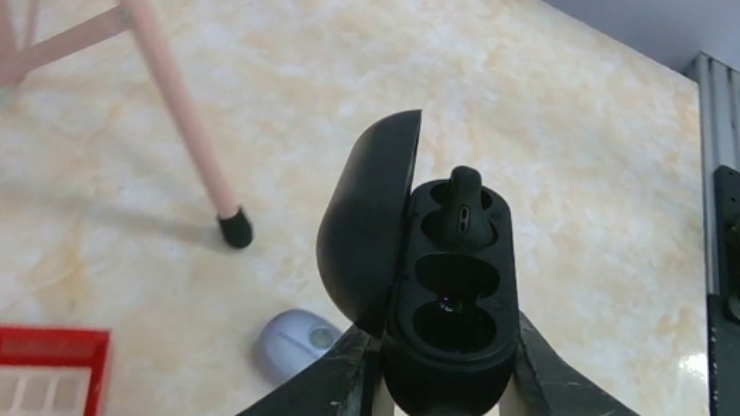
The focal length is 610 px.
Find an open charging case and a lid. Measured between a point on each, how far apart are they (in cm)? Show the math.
Open charging case: at (452, 319), depth ≈ 10.8 cm
Lid: at (361, 227), depth ≈ 10.2 cm
Difference across the image ≈ 2.2 cm
Depth difference = 10.8 − 10.2 = 0.6 cm
Straight-line distance = √(difference across the image² + depth difference²) = √(2.2² + 0.6²) = 2.3 cm
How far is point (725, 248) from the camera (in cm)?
58.7
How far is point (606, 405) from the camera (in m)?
0.088
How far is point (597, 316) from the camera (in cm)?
49.0
